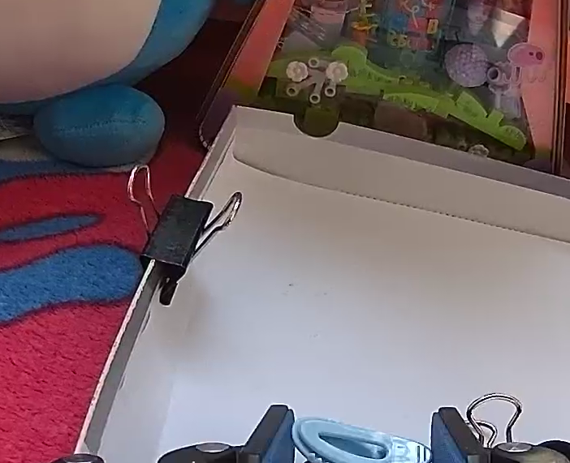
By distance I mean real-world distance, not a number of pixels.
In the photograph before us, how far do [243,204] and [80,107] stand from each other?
8.8cm

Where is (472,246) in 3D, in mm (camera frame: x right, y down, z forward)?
(85, 6, 265)

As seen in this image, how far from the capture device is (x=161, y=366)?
7.36 inches

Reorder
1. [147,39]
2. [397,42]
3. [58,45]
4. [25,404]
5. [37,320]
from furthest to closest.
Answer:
[397,42] > [147,39] > [58,45] > [37,320] > [25,404]

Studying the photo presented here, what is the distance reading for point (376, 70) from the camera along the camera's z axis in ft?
0.90

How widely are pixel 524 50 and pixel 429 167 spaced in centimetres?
6.9

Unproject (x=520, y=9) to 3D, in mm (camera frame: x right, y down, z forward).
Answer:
(102, -101, 243)

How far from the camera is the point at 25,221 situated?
0.790 ft

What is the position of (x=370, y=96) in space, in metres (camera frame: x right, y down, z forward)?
(0.039, -0.064, 0.279)

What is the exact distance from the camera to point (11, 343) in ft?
0.63

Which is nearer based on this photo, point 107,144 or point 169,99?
point 107,144

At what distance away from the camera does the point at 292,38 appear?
271 millimetres

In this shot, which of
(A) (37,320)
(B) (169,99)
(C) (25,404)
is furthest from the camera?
(B) (169,99)

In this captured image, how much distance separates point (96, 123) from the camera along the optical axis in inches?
10.35

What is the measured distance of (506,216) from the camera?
0.28 metres

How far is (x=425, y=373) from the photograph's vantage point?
0.679 ft

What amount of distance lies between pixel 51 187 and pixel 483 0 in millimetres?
211

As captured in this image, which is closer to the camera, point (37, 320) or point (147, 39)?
point (37, 320)

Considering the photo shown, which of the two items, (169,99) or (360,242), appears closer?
(360,242)

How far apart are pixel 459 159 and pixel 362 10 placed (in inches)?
3.23

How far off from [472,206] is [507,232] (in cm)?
2.2

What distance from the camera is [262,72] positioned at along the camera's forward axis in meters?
0.28

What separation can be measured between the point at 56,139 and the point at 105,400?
156mm
